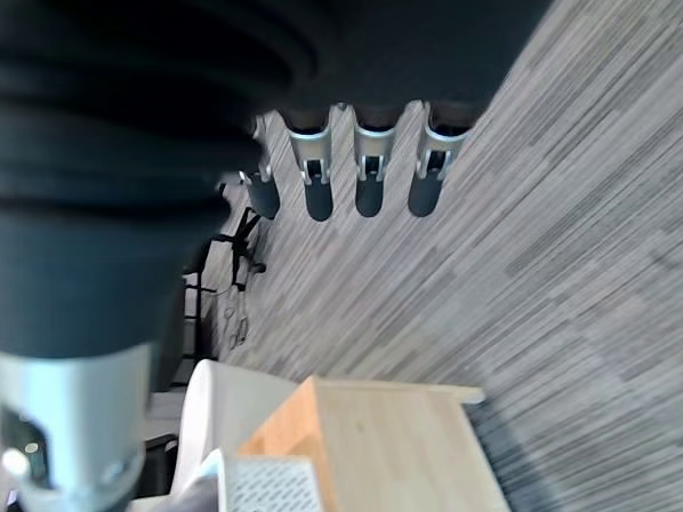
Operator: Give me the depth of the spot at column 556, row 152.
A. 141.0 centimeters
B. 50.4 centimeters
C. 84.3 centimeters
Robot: C. 84.3 centimeters
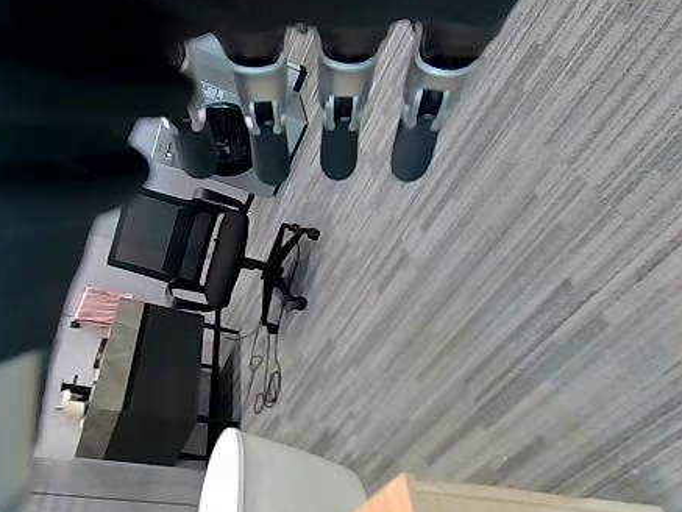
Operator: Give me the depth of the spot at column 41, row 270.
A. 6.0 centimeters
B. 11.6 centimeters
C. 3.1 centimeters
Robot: A. 6.0 centimeters
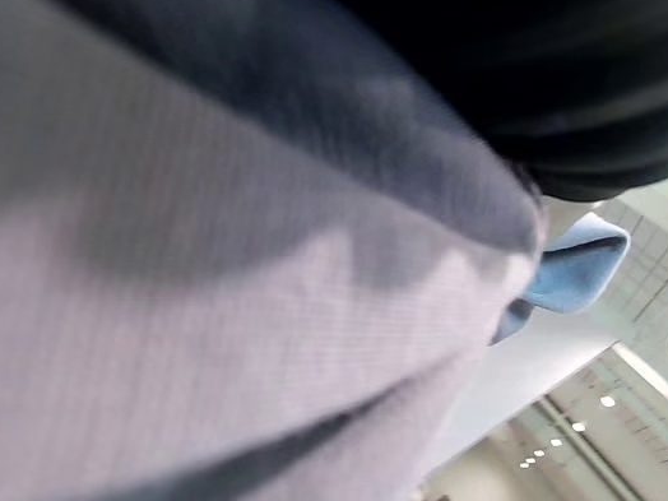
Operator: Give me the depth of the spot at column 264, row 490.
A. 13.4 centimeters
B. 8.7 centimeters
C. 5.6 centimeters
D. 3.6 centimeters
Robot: C. 5.6 centimeters
